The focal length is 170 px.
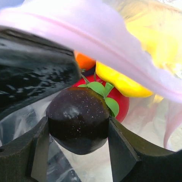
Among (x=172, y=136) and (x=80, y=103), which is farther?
(x=172, y=136)

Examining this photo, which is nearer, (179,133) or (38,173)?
(38,173)

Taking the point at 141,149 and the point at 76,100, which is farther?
the point at 76,100

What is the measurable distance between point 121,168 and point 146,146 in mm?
19

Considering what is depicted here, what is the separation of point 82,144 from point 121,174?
0.151ft

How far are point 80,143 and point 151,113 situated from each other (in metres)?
0.160

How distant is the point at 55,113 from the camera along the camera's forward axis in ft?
0.424

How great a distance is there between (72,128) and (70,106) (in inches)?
0.67

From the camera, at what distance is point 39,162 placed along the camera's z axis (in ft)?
0.289

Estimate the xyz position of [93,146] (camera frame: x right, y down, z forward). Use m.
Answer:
(0.002, 0.045, 0.131)

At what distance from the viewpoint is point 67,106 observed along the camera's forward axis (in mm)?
127

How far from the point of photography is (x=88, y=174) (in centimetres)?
28.3

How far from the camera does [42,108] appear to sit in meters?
0.328

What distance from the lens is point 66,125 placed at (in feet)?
0.406

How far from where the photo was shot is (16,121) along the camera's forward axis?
0.316 meters

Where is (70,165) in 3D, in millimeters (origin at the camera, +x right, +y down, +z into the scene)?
(-38, 138, 300)

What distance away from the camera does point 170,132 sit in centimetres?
24.0
